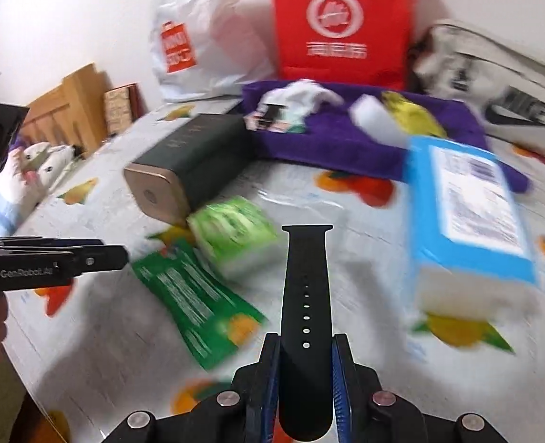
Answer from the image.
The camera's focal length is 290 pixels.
Out of pixel <268, 24> and pixel <220, 405>, which is closer in? Reply in plain English.
Answer: Between pixel <268, 24> and pixel <220, 405>, the one more in the foreground is pixel <220, 405>.
I'd like to know the distance between pixel <268, 24> and pixel <299, 390>. Round it. Reply in plain English.
Answer: Between pixel <268, 24> and pixel <299, 390>, the distance is 63 cm.
What is the distance between the camera and pixel <365, 184>? Round it. Reply in plain English.
Answer: Pixel <365, 184> is at a depth of 29 cm.
Depth estimate for pixel <95, 327>, please. Round it. Reply in plain English.
Answer: The distance from the camera to pixel <95, 327> is 21 cm.
Please determine how far apart pixel <404, 37> and pixel <365, 184> are. Round it. Reply in plain English.
Answer: As the crow flies, pixel <404, 37> to pixel <365, 184> is 29 cm.
please estimate depth for pixel <404, 37>
Round it. Reply in plain English.
Answer: Relative to the camera, pixel <404, 37> sits at a depth of 37 cm.
